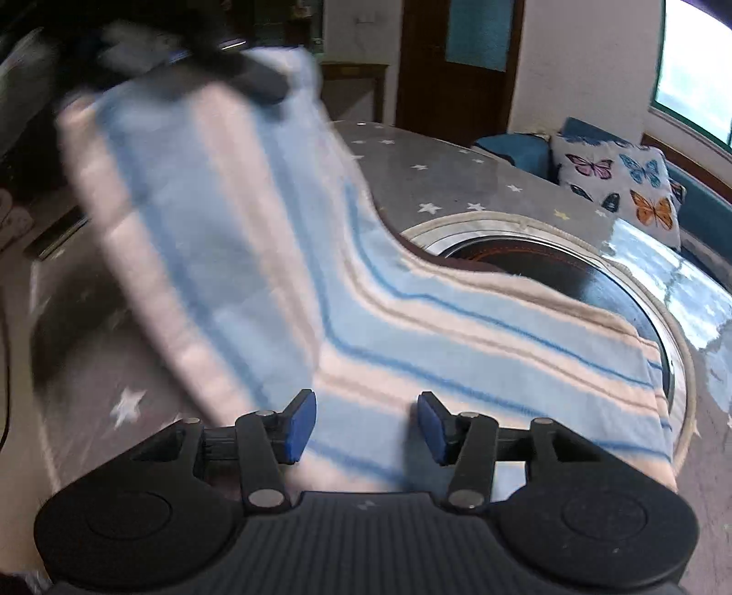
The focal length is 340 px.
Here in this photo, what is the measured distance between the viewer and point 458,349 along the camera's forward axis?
19.9 centimetres

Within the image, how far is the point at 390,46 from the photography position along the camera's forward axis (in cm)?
184.7

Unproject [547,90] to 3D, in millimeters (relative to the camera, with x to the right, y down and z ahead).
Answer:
(1014, -1267, 1374)

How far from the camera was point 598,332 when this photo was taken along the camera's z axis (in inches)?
8.25

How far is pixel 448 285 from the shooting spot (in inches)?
9.43

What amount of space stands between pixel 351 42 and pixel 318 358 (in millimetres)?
2828

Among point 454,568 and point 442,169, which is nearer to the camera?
point 454,568

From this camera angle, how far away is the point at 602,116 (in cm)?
124.3

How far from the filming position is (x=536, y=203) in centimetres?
39.2

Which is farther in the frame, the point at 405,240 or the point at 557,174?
the point at 557,174

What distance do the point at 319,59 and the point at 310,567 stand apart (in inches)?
109.63

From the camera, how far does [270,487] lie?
0.060 metres

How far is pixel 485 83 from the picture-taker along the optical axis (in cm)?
171.9

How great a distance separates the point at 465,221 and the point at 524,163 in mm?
1057

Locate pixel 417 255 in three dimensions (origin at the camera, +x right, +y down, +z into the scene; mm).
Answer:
(41, -50, 262)

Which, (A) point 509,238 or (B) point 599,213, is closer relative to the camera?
(A) point 509,238

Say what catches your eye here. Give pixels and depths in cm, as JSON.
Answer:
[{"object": "dark door", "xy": [452, 68], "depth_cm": 182.0}, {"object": "round dark inset", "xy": [548, 265], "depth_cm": 29.3}, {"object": "grey star-patterned table", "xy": [435, 179], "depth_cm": 41.8}]
